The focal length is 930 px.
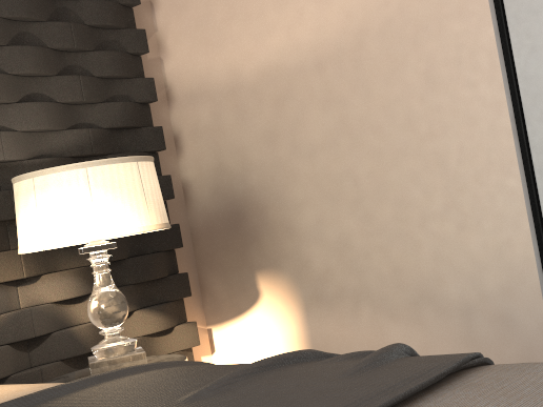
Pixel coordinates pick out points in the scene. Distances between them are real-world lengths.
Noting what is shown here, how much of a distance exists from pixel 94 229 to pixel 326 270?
3.78ft

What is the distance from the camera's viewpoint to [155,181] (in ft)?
9.26

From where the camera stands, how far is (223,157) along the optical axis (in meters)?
3.77

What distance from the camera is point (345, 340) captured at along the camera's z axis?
11.5ft

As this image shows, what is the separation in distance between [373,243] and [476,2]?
0.93 metres

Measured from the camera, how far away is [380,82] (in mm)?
3308

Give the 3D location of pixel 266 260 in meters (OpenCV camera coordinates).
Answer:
(-0.02, 0.23, 3.69)

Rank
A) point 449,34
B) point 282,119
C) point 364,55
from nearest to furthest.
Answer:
point 449,34 < point 364,55 < point 282,119

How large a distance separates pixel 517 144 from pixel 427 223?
0.42 m

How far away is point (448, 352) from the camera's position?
128 inches

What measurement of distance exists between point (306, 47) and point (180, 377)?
221 centimetres

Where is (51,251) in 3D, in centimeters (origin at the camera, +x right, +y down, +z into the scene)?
(-77, 17, 323)

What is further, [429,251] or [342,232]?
[342,232]

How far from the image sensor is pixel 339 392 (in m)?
1.19

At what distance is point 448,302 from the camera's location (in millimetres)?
3230

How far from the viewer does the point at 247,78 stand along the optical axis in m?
3.66

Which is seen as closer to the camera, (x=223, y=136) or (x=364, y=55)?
(x=364, y=55)

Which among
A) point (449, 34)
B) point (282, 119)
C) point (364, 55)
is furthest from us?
point (282, 119)

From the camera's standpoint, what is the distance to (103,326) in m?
2.82

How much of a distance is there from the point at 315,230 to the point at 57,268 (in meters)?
0.97

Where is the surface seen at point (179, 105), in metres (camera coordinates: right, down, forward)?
(-0.39, -0.41, 3.89)

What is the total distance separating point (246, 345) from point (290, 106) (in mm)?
999

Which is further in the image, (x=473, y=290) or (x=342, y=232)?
(x=342, y=232)
